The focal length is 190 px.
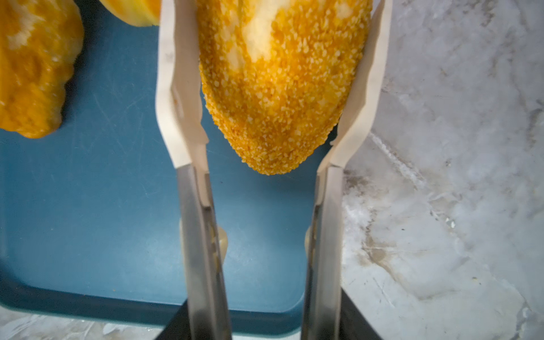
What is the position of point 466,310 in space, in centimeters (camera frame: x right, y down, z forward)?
(16.4, 11.0, 15.7)

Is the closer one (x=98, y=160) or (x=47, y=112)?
(x=47, y=112)

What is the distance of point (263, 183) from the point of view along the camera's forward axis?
0.477ft

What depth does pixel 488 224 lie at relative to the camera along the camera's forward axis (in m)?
0.151

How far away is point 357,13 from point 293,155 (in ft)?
0.204

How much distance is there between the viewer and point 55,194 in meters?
0.149

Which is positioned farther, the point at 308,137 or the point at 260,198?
the point at 260,198

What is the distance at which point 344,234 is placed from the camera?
15.3cm

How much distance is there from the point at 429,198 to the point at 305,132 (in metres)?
0.129

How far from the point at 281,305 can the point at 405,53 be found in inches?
8.12

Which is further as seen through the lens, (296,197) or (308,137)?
(296,197)

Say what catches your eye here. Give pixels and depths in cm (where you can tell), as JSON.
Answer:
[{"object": "blue tray", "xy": [102, 220], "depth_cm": 15.0}, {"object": "marble counter", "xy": [456, 176], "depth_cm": 14.9}, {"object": "seeded loaf", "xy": [280, 102], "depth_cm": 8.4}, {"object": "ridged roll", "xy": [32, 74]}]

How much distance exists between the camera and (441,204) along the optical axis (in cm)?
15.1

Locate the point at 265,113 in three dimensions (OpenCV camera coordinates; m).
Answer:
(-0.001, -0.023, 0.087)

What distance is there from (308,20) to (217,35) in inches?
1.43

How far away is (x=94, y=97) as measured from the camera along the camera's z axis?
141 mm

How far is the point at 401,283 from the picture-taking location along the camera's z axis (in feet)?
0.512

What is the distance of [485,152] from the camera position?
147 millimetres
